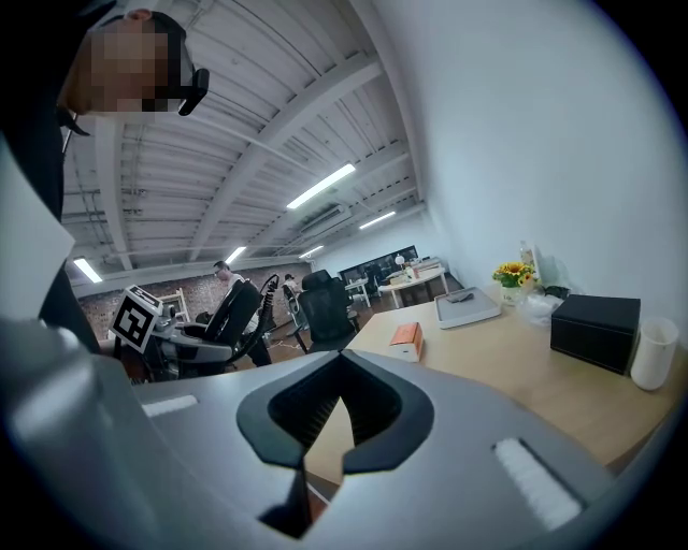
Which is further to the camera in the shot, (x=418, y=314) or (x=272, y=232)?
(x=272, y=232)

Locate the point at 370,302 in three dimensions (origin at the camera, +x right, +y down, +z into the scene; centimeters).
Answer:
(77.2, 84.4, 460.0)

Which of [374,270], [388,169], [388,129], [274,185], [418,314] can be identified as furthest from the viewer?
[374,270]

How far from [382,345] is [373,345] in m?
0.04

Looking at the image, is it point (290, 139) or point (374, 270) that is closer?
point (290, 139)

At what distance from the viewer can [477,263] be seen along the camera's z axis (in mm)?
1542

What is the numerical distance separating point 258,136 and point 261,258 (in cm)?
367.8

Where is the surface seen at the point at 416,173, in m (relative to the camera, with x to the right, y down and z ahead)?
(1.462, -2.002, 2.794)

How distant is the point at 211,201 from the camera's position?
222.4cm

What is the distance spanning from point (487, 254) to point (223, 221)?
14.083 ft

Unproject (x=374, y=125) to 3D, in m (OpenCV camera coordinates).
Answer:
(0.452, -2.156, 1.852)

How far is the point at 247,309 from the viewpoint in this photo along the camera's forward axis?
0.791 ft

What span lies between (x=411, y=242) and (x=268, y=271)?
14.040 ft

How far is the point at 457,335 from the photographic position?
480mm

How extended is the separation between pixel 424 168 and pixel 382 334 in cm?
282.7

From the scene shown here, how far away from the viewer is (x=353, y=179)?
2.76 metres

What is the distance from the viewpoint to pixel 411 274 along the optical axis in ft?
6.90

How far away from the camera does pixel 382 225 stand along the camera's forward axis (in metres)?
4.47

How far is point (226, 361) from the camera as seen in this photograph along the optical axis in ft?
0.66

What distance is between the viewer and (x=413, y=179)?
3.64 m

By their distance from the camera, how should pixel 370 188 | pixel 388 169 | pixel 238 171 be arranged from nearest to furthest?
1. pixel 238 171
2. pixel 388 169
3. pixel 370 188

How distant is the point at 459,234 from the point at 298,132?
8.336ft

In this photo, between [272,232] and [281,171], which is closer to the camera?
[281,171]
